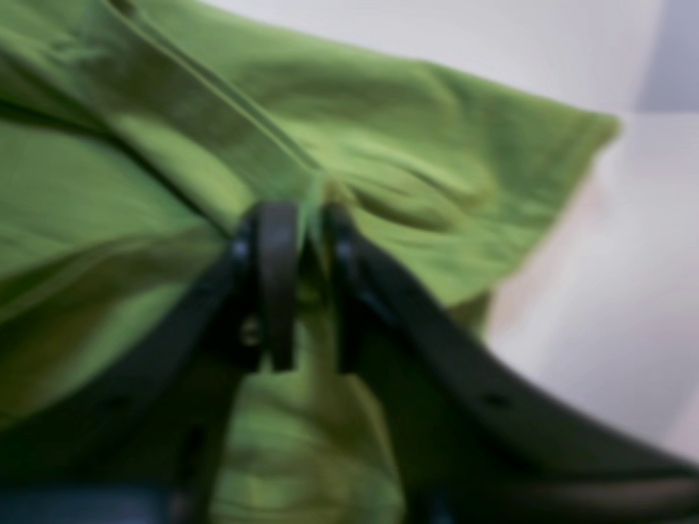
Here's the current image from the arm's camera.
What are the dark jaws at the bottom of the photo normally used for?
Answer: They are used for gripping and picking up objects.
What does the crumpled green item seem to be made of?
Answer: It seems to be made of soft woven or knitted fabric.
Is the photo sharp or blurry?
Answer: The photo is blurry, with soft edges throughout.
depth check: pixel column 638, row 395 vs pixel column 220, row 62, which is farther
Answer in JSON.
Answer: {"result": "pixel column 638, row 395"}
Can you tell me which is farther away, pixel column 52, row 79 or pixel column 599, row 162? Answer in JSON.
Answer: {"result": "pixel column 599, row 162"}
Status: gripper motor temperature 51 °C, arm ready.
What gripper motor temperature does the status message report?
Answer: The gripper motor temperature is reported as 51 °C.
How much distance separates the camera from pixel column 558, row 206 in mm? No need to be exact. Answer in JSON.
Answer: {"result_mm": 165}
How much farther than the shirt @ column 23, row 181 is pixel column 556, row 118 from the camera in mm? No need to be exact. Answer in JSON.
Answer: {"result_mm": 36}
